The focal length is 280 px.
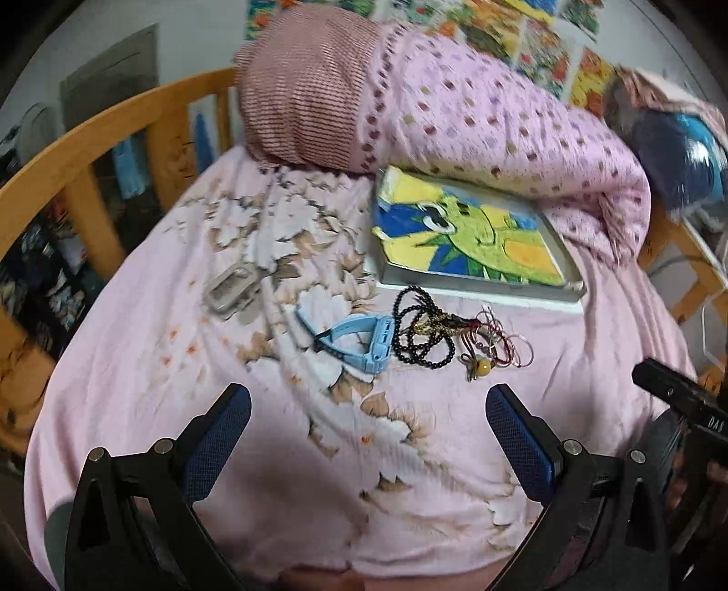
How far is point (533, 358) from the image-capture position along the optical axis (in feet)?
0.990

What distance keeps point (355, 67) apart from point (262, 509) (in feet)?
1.974

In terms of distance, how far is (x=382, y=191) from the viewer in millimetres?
451

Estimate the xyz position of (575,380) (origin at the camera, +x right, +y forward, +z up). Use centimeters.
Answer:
(27.7, 28.2, -9.8)

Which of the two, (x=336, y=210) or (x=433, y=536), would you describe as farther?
(x=336, y=210)

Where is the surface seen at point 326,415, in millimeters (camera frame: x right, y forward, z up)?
(-33, 223, -92)

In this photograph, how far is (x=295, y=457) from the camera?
20.0 centimetres

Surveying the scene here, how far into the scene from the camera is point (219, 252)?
32.2 centimetres

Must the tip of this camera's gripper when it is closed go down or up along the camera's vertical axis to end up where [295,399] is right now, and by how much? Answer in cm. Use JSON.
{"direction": "down", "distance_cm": 4.8}

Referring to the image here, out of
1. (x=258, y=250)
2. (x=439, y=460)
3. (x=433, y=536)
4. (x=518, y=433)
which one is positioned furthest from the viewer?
(x=258, y=250)

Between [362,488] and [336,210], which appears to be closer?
[362,488]

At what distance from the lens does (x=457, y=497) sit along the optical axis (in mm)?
193

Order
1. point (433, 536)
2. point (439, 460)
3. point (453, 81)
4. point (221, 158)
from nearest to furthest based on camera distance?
point (433, 536) < point (439, 460) < point (453, 81) < point (221, 158)

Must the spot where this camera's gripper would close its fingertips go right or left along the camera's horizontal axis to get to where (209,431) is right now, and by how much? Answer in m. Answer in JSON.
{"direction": "left", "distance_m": 0.049}

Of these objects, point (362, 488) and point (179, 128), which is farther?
point (179, 128)

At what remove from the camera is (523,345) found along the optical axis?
1.026 ft

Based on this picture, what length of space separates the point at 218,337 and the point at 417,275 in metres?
0.236

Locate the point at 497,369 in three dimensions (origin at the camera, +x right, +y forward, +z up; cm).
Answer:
(15.1, 28.7, -7.2)

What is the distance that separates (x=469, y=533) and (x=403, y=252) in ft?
1.144

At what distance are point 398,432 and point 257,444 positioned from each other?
12.3cm

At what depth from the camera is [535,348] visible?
1.021 ft

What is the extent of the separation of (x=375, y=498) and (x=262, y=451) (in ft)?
0.331

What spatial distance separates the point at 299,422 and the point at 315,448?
2.6cm

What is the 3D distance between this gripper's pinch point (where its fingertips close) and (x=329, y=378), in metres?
0.136

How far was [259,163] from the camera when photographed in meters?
0.468

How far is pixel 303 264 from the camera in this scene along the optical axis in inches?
13.30

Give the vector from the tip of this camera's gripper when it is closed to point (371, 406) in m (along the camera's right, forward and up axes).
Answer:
(0.006, 0.114, -0.057)
